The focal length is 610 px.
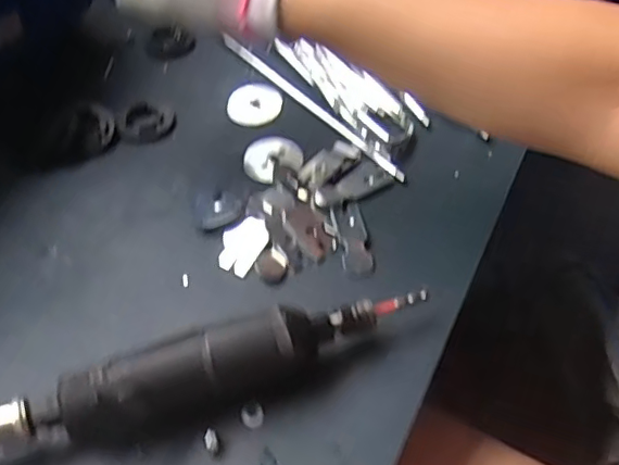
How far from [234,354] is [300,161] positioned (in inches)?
7.75

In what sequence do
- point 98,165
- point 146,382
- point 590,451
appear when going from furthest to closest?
point 590,451 → point 98,165 → point 146,382

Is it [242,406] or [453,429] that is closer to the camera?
[242,406]

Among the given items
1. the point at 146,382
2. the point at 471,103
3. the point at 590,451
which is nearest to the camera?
the point at 146,382

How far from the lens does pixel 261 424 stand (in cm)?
34.4

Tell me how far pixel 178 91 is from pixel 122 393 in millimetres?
304

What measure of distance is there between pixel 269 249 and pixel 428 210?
0.391 feet

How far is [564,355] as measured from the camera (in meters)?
0.74

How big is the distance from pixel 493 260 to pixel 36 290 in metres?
0.61

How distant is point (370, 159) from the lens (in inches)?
19.08

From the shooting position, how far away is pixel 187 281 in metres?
0.41

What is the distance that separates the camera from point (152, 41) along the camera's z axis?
0.57 meters

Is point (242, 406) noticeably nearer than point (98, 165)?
Yes

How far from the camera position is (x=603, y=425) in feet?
2.26

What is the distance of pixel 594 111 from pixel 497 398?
494 mm

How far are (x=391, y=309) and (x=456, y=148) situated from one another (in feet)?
0.59

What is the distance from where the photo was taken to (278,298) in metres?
0.40

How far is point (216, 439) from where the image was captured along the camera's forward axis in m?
0.33

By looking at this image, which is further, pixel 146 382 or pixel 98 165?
pixel 98 165

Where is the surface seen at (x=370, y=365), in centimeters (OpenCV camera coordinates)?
(3.7, 7.9, 36.4)

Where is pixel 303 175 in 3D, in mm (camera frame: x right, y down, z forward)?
(-5, -44, 469)

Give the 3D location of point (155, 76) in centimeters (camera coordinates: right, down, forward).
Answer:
(-13.9, -14.1, 55.4)

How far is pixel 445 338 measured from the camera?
37.0 cm
